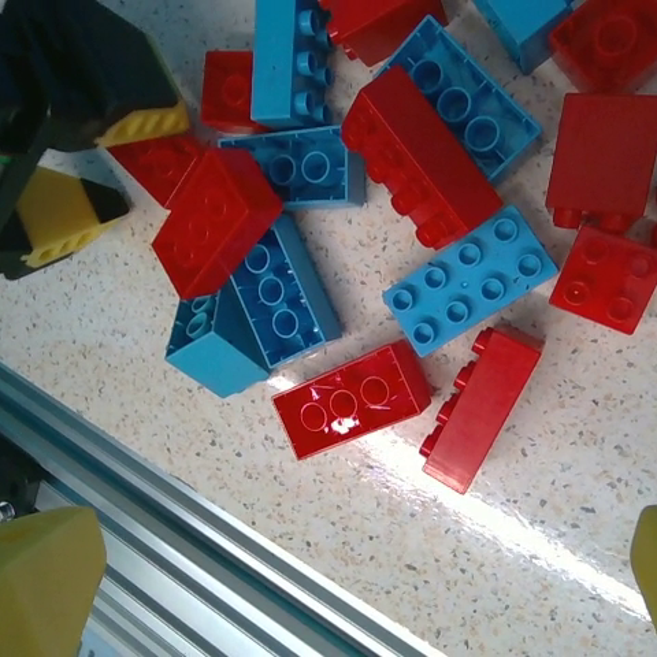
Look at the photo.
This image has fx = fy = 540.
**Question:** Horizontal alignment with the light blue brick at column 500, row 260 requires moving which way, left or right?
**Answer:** right

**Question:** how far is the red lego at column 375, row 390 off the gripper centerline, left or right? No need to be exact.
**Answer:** 6 mm right

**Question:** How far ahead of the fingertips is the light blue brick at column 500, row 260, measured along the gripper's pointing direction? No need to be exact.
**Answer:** 129 mm

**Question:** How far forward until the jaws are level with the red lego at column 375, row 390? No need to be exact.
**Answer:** 124 mm

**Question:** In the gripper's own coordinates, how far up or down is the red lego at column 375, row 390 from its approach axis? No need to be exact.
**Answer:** 49 mm down

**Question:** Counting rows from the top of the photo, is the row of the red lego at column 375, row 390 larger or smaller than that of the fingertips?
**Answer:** smaller

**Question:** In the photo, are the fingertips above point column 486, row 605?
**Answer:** yes

